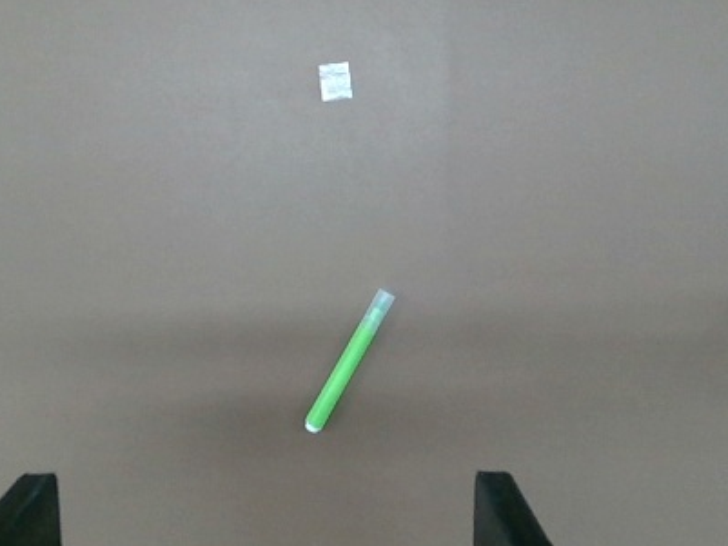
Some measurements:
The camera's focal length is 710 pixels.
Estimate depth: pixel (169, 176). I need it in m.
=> 0.562 m.
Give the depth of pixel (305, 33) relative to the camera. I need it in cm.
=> 55.1 cm.
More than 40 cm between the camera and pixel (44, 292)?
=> Yes.
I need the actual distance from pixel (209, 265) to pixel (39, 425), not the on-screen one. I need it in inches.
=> 7.9 in.
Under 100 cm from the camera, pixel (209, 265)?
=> Yes.
